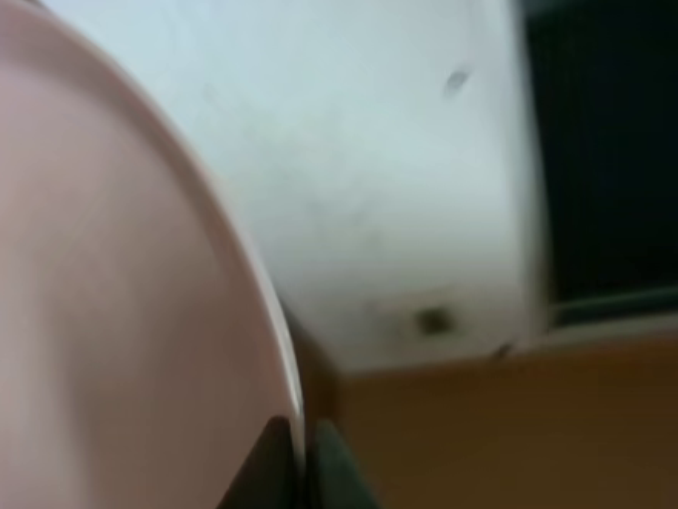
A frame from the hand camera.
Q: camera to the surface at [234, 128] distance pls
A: 52.7 centimetres
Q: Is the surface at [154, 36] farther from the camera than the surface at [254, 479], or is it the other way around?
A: the surface at [154, 36]
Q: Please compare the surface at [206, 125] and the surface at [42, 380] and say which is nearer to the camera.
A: the surface at [42, 380]
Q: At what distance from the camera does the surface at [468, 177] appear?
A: 50.9 centimetres
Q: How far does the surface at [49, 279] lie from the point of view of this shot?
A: 12.8 centimetres
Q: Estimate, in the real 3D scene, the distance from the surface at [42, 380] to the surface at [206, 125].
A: 43.6 centimetres
